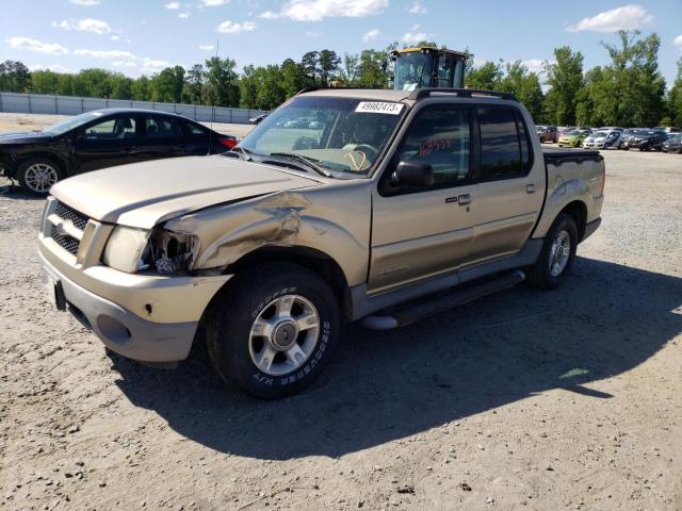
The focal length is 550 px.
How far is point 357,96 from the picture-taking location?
14.7ft

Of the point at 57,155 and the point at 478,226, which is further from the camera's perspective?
the point at 57,155

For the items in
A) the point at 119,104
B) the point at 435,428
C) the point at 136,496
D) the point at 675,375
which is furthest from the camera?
the point at 119,104

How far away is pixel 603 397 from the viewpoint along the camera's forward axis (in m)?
3.74

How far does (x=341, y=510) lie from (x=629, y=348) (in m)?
3.22

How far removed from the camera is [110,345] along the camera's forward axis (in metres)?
3.04

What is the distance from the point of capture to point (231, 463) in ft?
9.41

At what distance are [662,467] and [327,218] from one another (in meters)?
2.36

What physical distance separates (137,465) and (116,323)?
0.75m

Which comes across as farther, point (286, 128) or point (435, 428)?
point (286, 128)

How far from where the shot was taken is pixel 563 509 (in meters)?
2.64

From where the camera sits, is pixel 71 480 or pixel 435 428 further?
pixel 435 428

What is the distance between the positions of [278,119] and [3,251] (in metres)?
3.78

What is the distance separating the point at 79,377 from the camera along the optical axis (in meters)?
3.62

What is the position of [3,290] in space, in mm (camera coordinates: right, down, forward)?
(-3088, 317, 5031)

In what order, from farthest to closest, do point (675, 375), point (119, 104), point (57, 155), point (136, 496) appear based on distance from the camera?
point (119, 104) > point (57, 155) > point (675, 375) > point (136, 496)

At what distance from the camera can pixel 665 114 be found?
7225cm

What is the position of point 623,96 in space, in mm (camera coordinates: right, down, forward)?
(36678, -20653, 71250)

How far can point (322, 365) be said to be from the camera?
3633 millimetres

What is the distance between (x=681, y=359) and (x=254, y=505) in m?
3.73

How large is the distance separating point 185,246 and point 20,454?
136 cm

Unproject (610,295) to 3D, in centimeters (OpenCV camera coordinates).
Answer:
(294, 44, 601)

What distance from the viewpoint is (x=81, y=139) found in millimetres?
9547
